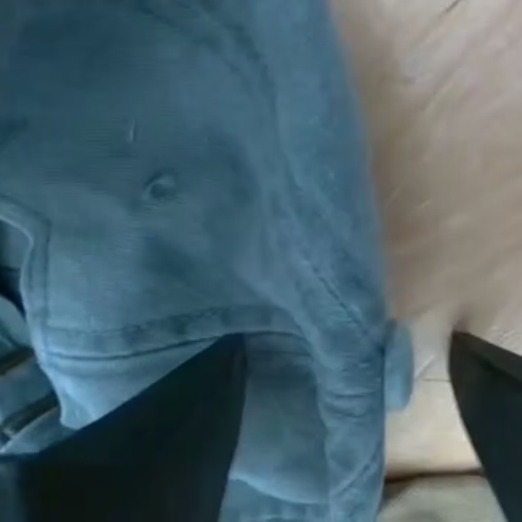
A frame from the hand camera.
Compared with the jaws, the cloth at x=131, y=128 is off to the left.
